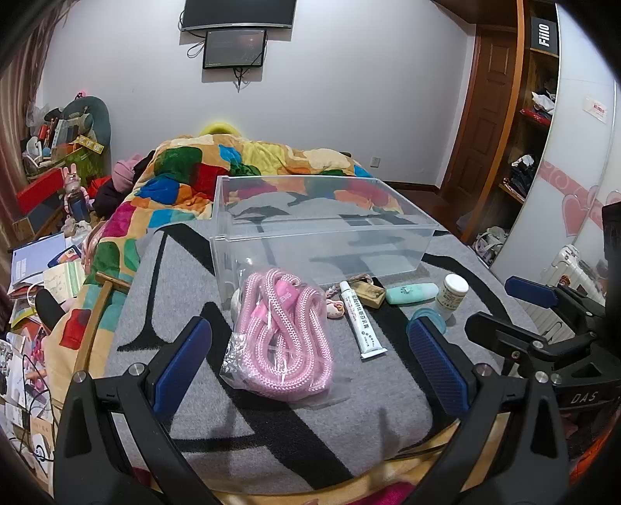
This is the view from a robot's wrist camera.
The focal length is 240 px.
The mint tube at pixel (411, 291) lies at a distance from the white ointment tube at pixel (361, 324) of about 8 cm.
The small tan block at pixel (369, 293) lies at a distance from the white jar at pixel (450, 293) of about 9 cm.
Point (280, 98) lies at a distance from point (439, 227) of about 153 cm.
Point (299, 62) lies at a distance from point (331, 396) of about 182 cm.
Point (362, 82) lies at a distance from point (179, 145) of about 152 cm.
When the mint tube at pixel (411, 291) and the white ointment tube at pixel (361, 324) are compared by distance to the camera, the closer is the white ointment tube.
